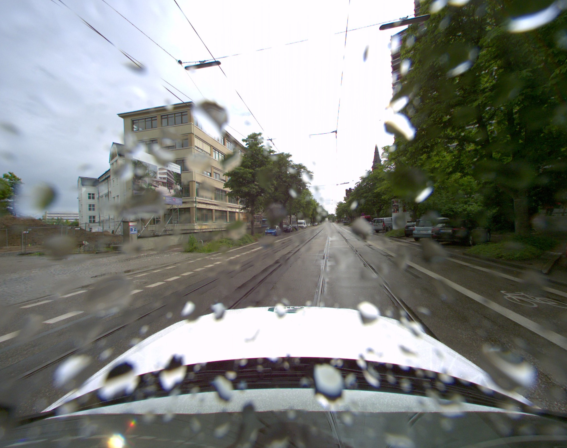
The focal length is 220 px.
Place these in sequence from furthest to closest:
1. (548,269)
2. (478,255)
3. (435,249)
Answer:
1. (435,249)
2. (478,255)
3. (548,269)

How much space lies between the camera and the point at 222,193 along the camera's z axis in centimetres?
4732

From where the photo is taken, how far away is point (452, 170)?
44.5ft

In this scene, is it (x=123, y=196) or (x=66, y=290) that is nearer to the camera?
(x=66, y=290)

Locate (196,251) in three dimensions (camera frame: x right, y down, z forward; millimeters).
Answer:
(-5604, 1708, 14131)

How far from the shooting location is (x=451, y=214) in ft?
76.1

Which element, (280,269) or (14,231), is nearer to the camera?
(280,269)

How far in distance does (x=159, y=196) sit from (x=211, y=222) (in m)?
23.4

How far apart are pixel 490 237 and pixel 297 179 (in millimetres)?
24018

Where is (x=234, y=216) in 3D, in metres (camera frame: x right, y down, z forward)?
(-11.93, -1.75, 53.12)

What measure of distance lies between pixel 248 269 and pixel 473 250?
29.1 ft

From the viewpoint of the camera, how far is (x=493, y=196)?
15.9 metres

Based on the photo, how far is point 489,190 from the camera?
15.7 m

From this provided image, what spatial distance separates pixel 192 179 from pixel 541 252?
37.2 m

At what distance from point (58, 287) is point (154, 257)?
5812 mm

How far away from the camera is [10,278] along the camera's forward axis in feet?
25.1

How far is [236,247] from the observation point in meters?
17.2

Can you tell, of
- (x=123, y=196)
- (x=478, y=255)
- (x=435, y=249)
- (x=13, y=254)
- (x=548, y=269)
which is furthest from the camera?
(x=123, y=196)

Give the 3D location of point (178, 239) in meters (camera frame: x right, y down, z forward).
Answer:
(-8.60, 1.27, 17.99)

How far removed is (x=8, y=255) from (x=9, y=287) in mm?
15542

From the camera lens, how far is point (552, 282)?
5.16m

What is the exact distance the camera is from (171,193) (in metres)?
18.2
